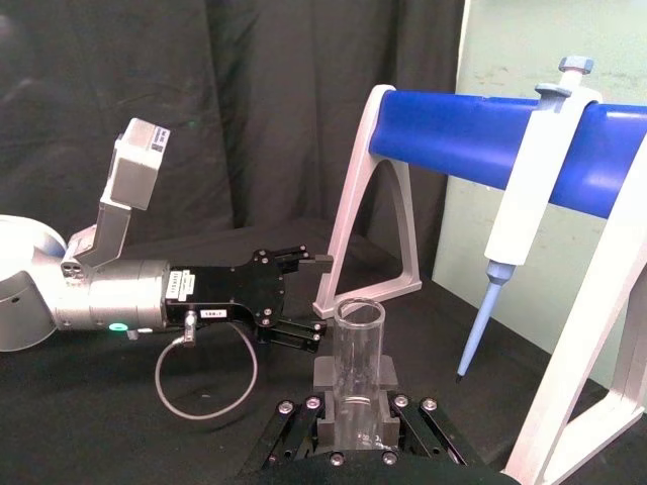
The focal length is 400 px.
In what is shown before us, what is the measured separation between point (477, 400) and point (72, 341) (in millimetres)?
453

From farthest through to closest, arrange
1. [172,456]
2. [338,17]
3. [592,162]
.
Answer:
[338,17] → [172,456] → [592,162]

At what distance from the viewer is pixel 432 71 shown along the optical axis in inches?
32.16

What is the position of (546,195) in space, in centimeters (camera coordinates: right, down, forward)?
(15.1, -3.2, 26.7)

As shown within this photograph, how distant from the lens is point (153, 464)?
320 millimetres

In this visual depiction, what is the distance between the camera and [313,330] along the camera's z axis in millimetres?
337

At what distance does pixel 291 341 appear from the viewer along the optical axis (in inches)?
13.19

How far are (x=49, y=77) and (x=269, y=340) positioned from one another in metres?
0.547

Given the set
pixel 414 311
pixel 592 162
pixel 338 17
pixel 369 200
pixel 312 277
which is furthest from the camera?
pixel 369 200

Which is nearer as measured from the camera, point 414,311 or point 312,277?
point 414,311

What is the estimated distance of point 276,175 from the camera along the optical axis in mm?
799

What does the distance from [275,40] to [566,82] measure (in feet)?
1.857

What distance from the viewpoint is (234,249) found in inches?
28.02

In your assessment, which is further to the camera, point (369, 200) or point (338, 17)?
point (369, 200)

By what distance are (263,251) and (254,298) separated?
5.8cm

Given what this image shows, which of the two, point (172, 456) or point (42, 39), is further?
point (42, 39)

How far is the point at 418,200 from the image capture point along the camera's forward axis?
92.6cm

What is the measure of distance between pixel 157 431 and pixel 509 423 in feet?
1.056

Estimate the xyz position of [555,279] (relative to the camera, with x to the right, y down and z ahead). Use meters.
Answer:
(0.441, 0.068, 0.748)

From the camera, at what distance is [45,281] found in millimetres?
293

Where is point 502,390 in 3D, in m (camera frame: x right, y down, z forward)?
(0.186, 0.152, 0.408)

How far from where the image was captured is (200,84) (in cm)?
66.5

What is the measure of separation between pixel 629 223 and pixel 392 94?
0.267 m
